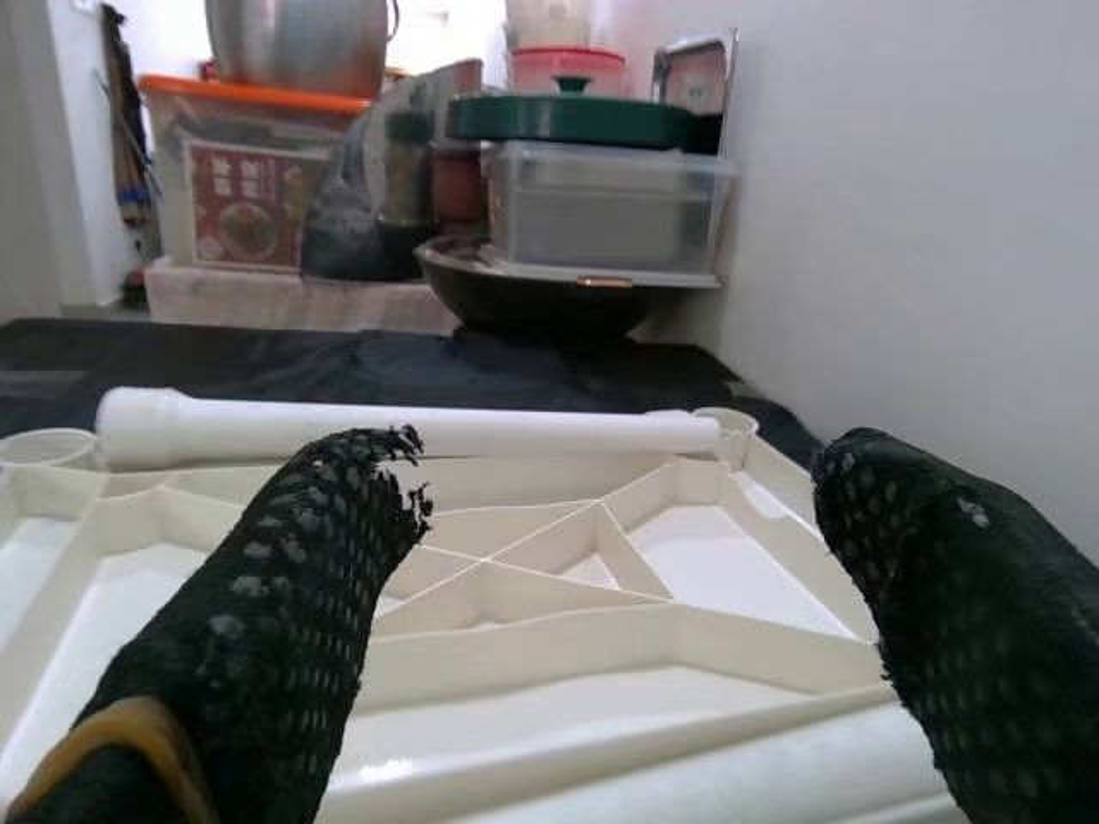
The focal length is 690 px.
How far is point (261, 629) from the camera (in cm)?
6.3
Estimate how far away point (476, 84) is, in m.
1.08
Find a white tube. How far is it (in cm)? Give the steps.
Position in the image: (150, 428)
Edge pixels: (97, 428), (720, 428)
Apparent size = 720 − 97 = 623 px
Physical size ≈ 39.6 cm
Distance from the camera = focal length × physical size / apparent size = 690 × 39.6 / 623 = 43.9 cm
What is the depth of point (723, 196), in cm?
78.8
